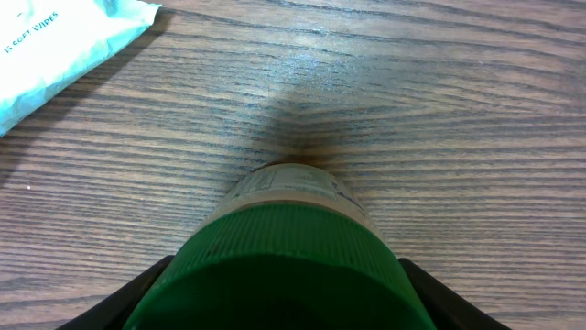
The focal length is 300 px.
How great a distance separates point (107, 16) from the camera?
0.108m

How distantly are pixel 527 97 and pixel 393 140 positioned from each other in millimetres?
59

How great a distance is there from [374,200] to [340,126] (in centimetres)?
3.7

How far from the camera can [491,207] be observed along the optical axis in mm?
133

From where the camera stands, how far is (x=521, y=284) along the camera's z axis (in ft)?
0.454

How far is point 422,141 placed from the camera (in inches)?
5.07

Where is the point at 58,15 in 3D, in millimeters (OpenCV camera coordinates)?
(-81, -52, 103)

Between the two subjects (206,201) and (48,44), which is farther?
(206,201)

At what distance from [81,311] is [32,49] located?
0.125 metres

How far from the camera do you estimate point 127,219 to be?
0.140 meters

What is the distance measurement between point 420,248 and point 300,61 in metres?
0.100

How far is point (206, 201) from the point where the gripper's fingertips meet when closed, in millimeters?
60

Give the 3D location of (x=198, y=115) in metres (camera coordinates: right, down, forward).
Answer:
(-0.040, -0.021, 0.130)

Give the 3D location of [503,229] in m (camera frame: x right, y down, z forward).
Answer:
(0.097, 0.030, 0.134)

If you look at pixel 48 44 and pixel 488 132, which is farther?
pixel 488 132

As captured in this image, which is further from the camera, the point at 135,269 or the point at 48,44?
the point at 135,269

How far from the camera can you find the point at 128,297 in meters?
0.066

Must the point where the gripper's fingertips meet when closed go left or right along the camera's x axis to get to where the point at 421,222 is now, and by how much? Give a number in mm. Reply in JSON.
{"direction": "right", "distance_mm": 60}

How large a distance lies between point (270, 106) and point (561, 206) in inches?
5.39

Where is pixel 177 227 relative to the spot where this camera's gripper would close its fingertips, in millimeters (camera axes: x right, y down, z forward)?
(-53, -5, 45)

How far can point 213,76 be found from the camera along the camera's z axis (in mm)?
127

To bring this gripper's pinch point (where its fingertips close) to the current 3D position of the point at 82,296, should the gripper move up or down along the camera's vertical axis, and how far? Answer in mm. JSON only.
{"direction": "down", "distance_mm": 32}

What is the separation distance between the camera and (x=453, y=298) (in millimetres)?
67

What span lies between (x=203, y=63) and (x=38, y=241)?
11.8 cm

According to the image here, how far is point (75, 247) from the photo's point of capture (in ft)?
0.469
